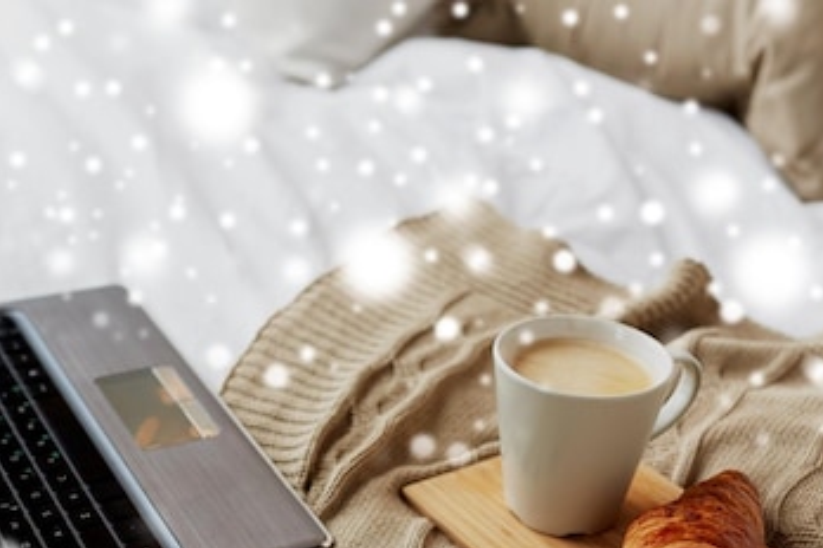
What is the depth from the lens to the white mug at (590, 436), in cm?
73.2
